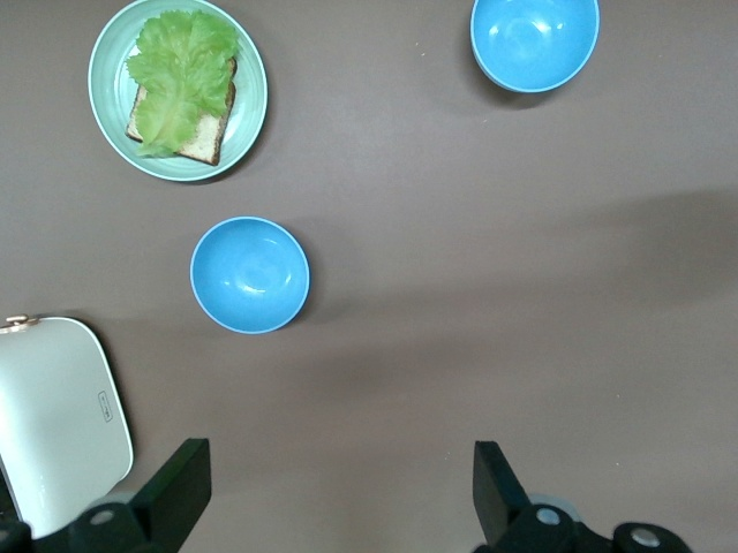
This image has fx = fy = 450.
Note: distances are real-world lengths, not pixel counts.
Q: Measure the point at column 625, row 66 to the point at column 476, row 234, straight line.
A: About 25.9 cm
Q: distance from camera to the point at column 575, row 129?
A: About 53.0 cm
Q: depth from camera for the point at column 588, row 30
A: About 47.8 cm
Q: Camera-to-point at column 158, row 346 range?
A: About 57.3 cm
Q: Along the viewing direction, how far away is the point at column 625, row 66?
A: About 51.8 cm
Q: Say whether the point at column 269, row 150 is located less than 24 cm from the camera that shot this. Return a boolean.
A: False
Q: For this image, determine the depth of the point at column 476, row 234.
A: About 55.1 cm
